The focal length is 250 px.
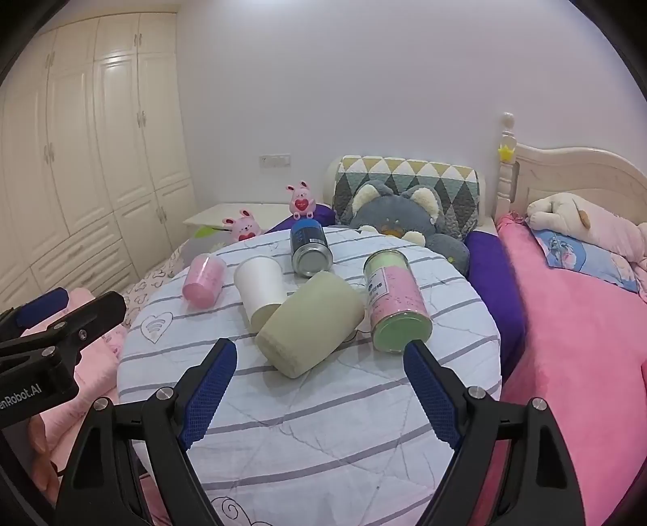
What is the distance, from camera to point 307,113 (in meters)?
1.153

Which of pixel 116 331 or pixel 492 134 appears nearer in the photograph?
pixel 116 331

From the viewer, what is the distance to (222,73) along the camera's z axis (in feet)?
3.901

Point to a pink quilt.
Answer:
[574,344]

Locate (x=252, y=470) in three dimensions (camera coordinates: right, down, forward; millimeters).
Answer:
(-56, 163, 158)

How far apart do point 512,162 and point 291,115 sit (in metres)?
1.170

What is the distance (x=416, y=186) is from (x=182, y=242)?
188.9cm

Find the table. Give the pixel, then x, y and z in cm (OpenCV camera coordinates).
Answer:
[324,425], at (0.5, 13.3, 19.6)

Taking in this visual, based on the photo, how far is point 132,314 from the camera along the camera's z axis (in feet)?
3.342

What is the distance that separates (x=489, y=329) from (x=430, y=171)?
2.927 ft

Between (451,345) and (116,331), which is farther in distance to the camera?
(116,331)

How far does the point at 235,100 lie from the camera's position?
4.199ft

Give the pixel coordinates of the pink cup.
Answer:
(204, 280)

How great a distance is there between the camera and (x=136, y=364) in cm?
25.7

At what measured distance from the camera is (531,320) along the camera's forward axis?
0.446 meters

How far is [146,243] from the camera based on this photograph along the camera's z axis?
5.335 feet

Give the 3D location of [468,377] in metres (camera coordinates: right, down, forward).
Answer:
(0.159, 0.106, 0.215)

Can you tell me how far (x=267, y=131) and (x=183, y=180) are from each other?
0.958 m

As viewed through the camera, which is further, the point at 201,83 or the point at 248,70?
the point at 201,83

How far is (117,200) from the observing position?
4.299 ft
